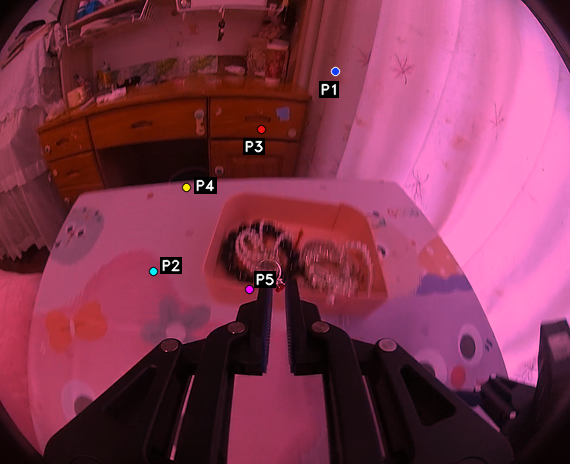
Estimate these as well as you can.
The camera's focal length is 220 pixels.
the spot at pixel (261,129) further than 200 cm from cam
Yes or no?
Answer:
no
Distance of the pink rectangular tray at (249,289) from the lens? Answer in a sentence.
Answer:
I'd say 18.3 cm.
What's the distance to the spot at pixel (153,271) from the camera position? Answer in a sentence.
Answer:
I'd say 22.3 cm.
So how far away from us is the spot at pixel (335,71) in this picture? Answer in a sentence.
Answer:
That's 50.4 cm.
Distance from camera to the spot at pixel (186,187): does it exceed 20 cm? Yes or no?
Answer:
yes
